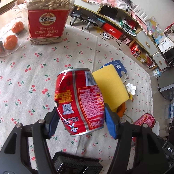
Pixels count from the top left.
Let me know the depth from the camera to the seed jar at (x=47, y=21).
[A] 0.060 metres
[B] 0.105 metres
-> B
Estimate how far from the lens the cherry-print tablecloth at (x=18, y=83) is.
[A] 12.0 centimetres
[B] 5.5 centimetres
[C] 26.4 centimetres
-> A
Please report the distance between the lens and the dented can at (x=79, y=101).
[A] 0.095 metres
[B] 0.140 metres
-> A
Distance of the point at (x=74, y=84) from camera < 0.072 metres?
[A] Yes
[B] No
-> B
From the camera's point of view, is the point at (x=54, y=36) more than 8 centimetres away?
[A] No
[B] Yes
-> B
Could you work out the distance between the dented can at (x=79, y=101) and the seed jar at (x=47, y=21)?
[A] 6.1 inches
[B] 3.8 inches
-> A
